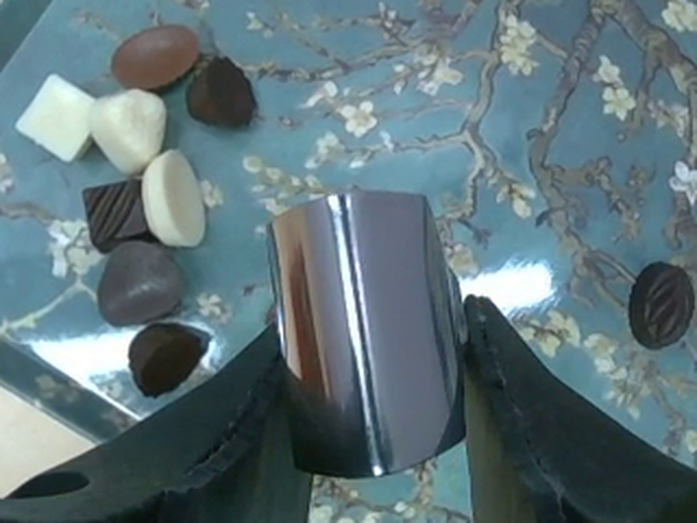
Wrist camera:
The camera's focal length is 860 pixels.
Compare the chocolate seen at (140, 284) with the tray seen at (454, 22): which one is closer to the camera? Between the chocolate seen at (140, 284) and the tray seen at (454, 22), the lens is nearest to the chocolate.
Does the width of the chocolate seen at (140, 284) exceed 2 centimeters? Yes.
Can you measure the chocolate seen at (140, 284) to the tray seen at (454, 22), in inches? Measured in 3D, the distance from the chocolate seen at (140, 284) to the tray seen at (454, 22) is 6.8 inches.
